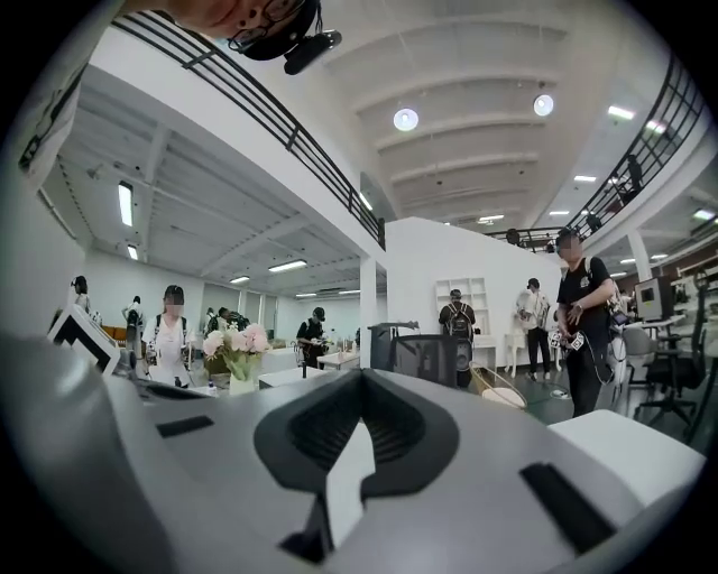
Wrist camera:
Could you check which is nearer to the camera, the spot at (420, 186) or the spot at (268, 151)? The spot at (268, 151).
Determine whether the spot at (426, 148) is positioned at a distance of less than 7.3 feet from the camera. No.
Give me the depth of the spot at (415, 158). Approx. 16.8 feet.
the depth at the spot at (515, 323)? Approx. 9.1 feet.
